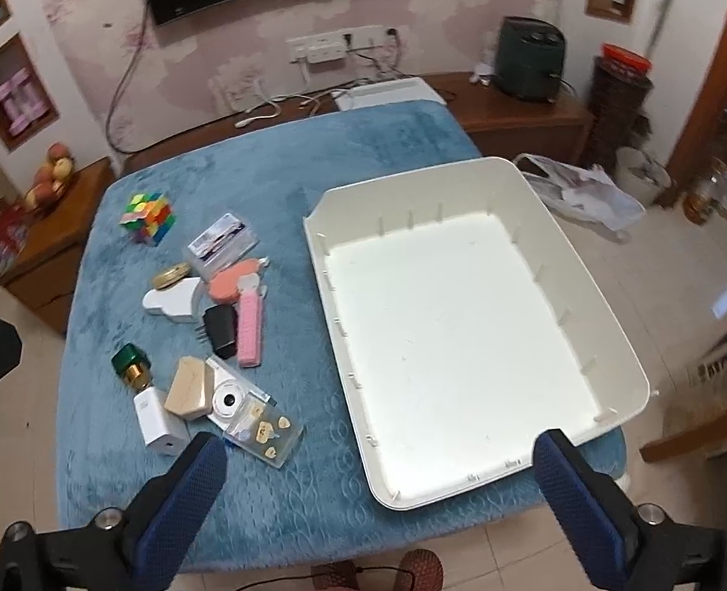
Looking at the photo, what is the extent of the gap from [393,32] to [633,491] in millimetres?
1656

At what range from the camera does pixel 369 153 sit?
21.88 inches

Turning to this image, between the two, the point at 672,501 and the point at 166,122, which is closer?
the point at 672,501

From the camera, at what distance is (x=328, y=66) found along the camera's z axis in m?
1.194

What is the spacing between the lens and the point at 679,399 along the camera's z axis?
0.886 meters

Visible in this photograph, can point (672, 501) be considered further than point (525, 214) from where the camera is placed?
Yes

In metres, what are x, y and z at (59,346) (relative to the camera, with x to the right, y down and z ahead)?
(-1.264, 0.179, 1.205)

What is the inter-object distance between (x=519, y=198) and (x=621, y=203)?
1.100m

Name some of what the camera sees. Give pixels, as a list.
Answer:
- thin black cable (282, 579)

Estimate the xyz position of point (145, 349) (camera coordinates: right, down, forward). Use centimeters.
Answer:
(-26.8, 6.1, 41.1)

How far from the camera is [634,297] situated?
3.615 ft

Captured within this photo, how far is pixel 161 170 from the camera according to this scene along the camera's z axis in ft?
1.989

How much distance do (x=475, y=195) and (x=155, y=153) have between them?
1.249m

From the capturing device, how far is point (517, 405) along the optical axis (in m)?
0.334

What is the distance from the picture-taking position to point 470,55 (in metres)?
1.251

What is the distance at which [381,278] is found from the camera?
0.425 meters

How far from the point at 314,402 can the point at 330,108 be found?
3.542ft

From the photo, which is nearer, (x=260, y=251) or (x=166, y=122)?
(x=260, y=251)
